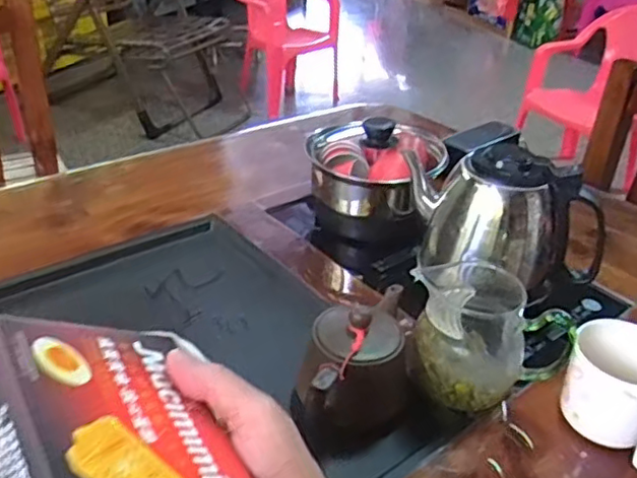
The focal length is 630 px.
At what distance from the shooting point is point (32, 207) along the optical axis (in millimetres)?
736

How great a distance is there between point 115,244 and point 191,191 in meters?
0.13

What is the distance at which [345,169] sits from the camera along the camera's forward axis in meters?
0.70

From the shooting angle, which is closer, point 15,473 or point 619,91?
point 15,473

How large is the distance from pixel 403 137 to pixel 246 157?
0.24 m

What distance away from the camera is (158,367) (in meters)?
0.33

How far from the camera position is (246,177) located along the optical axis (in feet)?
2.72

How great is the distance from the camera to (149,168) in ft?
2.75

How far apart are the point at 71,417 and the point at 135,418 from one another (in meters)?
0.03

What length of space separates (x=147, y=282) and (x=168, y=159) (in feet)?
0.87

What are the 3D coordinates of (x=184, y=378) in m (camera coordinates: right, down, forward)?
(-0.067, 0.070, 0.322)

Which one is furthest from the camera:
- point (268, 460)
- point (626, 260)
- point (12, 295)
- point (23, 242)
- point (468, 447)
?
point (626, 260)

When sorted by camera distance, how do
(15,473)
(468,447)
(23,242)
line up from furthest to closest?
(23,242), (468,447), (15,473)

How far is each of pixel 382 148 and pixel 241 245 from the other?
195 mm

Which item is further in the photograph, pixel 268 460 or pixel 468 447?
pixel 468 447

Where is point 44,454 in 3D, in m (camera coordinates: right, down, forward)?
(-0.102, 0.080, 0.241)

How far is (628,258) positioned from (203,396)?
0.60 metres

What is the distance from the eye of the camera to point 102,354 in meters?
0.31

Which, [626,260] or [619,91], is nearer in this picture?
[626,260]

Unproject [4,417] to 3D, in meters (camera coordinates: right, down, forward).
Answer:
(-0.125, 0.071, 0.257)

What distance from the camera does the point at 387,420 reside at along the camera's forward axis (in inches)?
19.52

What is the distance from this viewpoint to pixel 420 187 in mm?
632

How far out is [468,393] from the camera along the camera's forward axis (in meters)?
0.49
